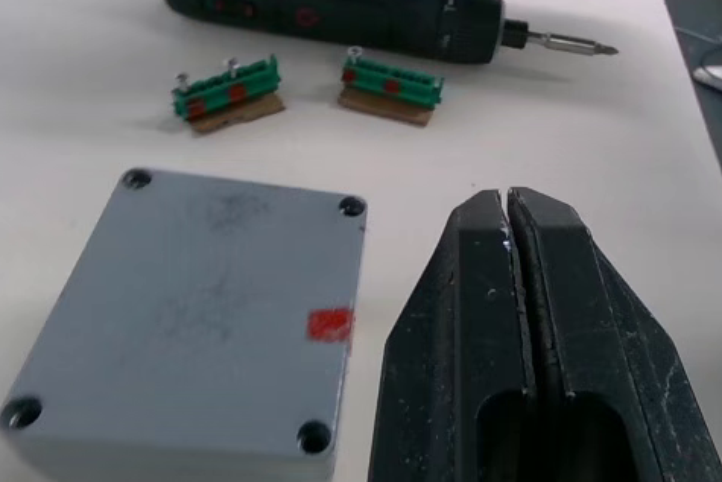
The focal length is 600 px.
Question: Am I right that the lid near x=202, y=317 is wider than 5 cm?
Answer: yes

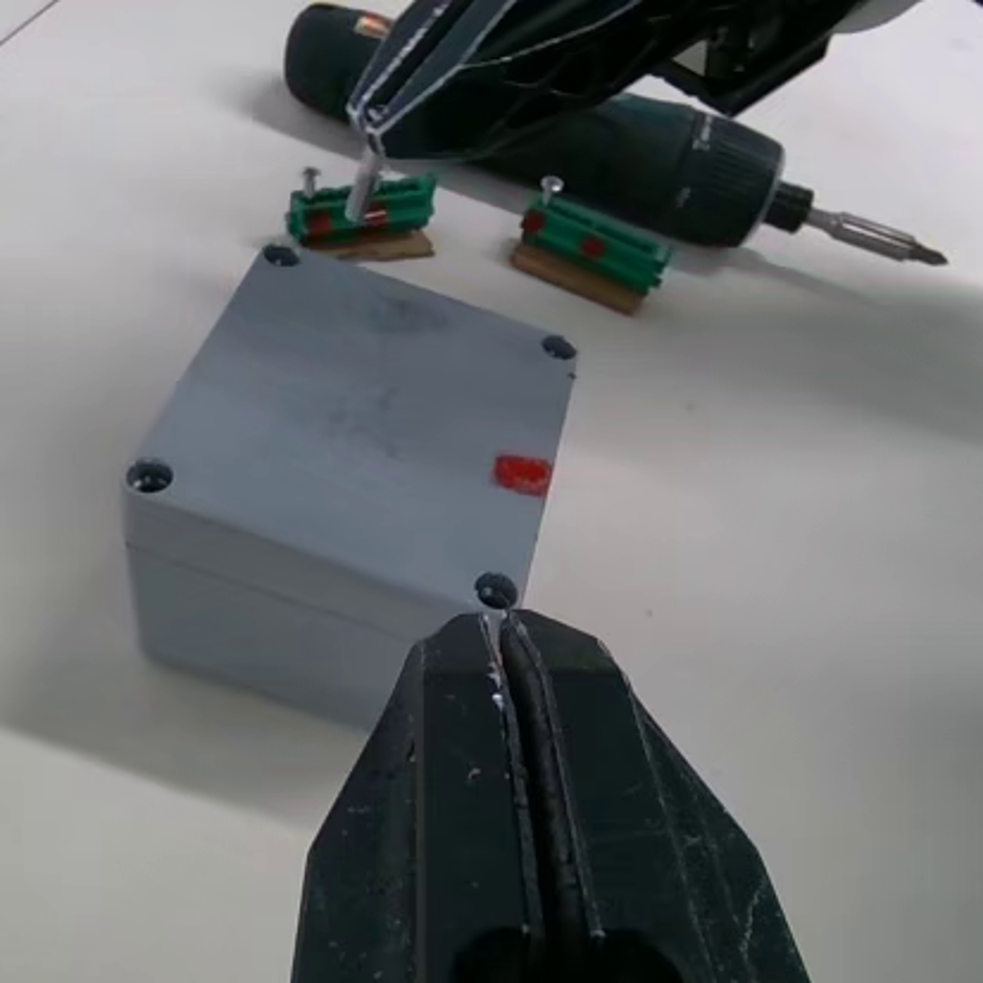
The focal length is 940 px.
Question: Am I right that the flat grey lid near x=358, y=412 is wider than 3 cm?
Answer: yes

